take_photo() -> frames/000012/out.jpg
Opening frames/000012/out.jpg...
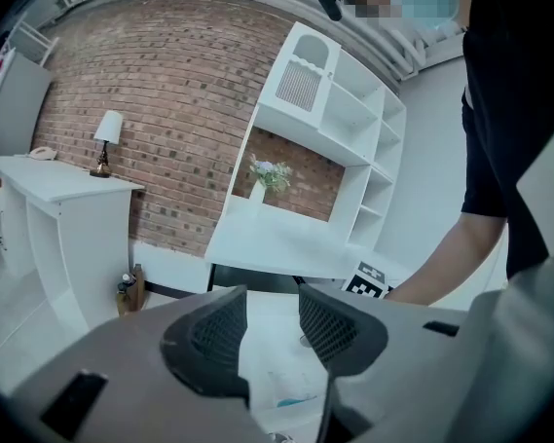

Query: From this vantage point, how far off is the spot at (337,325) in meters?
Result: 0.072
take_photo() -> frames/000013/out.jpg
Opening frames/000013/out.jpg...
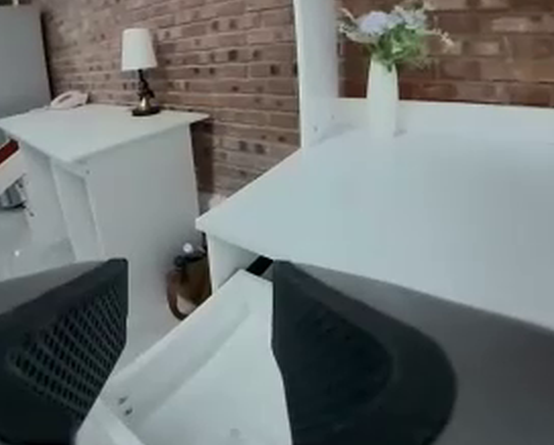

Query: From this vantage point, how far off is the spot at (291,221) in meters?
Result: 0.463
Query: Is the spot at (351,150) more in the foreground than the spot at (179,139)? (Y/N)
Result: Y
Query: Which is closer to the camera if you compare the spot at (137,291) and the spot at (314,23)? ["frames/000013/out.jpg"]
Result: spot at (314,23)
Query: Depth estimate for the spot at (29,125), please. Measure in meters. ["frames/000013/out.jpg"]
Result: 1.140
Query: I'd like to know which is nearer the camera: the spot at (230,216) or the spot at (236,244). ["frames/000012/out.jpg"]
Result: spot at (236,244)
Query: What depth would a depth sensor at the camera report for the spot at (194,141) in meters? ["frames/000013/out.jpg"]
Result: 1.317
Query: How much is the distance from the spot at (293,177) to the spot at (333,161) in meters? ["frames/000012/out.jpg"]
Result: 0.360
